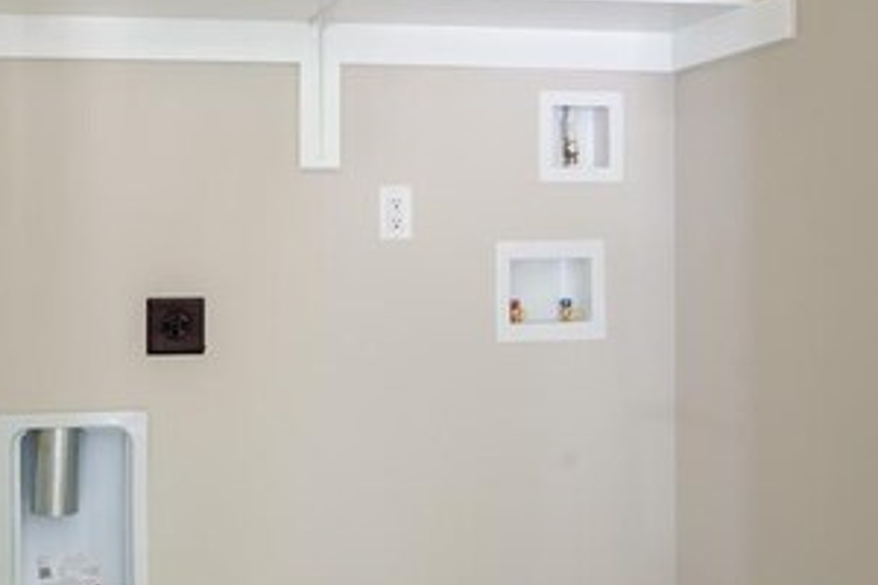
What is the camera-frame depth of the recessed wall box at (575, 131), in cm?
236.5
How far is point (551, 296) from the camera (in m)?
2.36
